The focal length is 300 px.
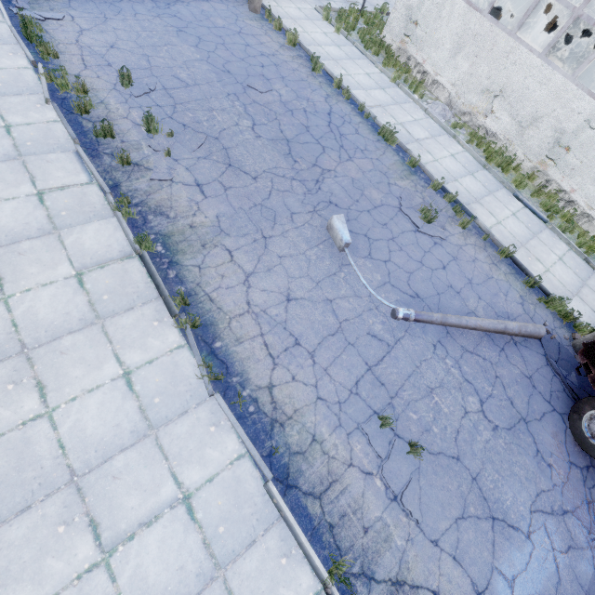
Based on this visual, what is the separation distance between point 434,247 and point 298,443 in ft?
20.3

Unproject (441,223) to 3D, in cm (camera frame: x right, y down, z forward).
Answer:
(417, -215, 864)

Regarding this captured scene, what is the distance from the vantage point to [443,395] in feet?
19.6

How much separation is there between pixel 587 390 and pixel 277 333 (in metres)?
7.59

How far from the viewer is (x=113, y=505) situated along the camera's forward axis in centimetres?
384

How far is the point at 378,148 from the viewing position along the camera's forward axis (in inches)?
382

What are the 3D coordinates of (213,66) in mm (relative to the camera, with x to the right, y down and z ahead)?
(-2631, -7226, 9305)

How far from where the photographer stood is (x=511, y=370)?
22.2 feet

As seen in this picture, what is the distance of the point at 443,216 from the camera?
8781 mm

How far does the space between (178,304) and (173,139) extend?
459cm

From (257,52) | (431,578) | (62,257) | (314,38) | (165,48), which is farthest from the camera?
(314,38)

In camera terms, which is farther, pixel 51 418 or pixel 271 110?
pixel 271 110

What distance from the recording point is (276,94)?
9547 millimetres

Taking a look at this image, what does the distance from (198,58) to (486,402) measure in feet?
40.5

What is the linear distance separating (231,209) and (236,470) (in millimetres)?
5167

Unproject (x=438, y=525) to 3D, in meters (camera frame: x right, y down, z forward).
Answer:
(2.27, 3.69, 4.80)

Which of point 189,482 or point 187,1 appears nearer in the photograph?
point 189,482

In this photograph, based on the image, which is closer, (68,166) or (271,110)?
(68,166)

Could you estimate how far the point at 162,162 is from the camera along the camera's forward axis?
22.4 ft

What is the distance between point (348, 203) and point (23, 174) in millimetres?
7012

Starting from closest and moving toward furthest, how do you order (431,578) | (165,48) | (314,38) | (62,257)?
(431,578), (62,257), (165,48), (314,38)

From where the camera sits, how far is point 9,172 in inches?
224

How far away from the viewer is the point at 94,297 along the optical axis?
16.5 ft
